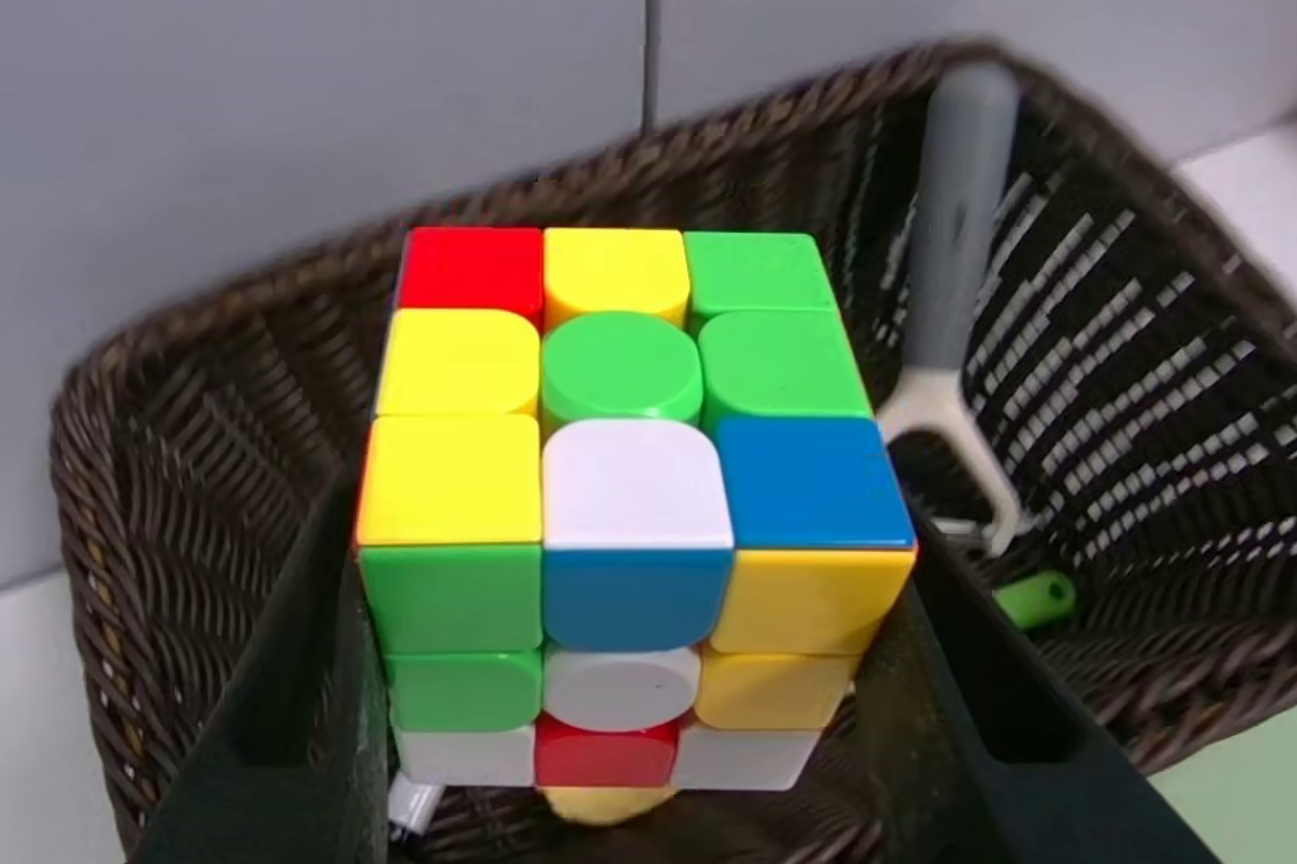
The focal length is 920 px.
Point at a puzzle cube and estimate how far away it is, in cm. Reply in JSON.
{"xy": [635, 544], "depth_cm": 8.9}
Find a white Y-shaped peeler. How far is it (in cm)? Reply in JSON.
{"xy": [969, 129], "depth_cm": 25.2}
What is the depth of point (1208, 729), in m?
0.185
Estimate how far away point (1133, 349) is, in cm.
25.5
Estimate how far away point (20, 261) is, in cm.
22.5
